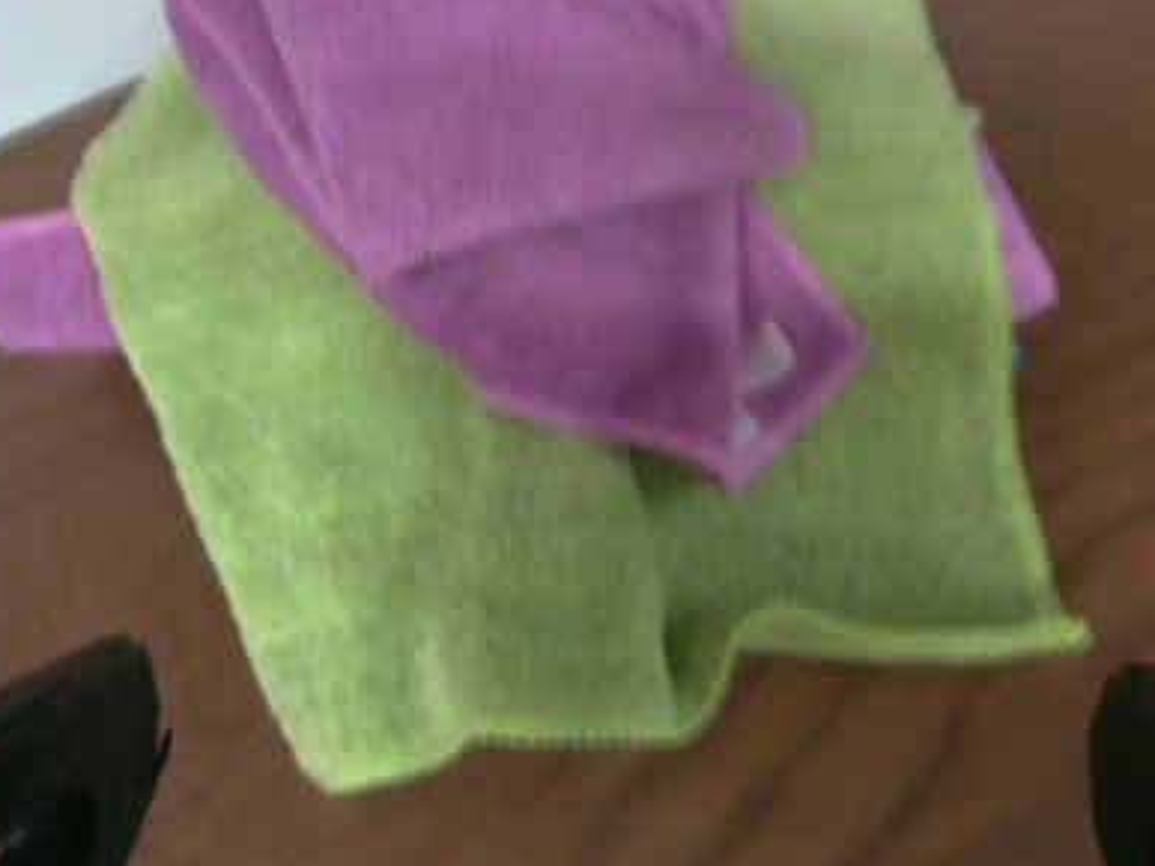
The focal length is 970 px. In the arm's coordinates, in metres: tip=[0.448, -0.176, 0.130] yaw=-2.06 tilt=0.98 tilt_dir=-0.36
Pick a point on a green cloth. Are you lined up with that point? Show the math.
Green cloth: at (505, 586)
Where the gripper would land if lowered vertically: (738, 856)
Gap right in the image ≈ -0.040 m
Gap up in the image ≈ 0.045 m
Image right, in the arm's axes = (cos(yaw), sin(yaw)) = (cos(-2.06), sin(-2.06)) = (-0.470, -0.883)
Image up, in the arm's axes = (-sin(yaw), cos(yaw)) = (0.883, -0.470)
Move = gap right × image right + gap up × image up = -0.040 × (-0.470, -0.883) + 0.045 × (0.883, -0.470) = (0.059, 0.014) m
Target = tip + move = (0.448, -0.176) + (0.059, 0.014) = (0.507, -0.162) m
Distance to move = √(0.059² + 0.014²) = 0.061 m
Lined up (within 0.02 m)? 0.061 ≥ 0.02, so no
